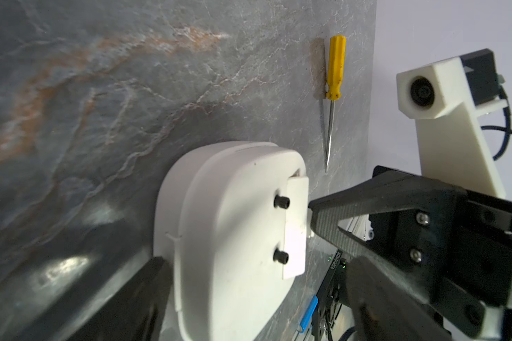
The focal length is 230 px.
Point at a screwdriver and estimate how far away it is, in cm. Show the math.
Position in the image: (336, 51)
Opposite edges: (325, 171), (338, 34)
Apparent span = √((338 - 325)² + (171 - 34)²) = 138 px
True span ≈ 15.9 cm
Depth = focal length × true span / apparent span = 230 × 15.9 / 138 = 26.5 cm
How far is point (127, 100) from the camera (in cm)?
9.4
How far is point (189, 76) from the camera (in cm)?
11.8
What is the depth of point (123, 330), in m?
0.070
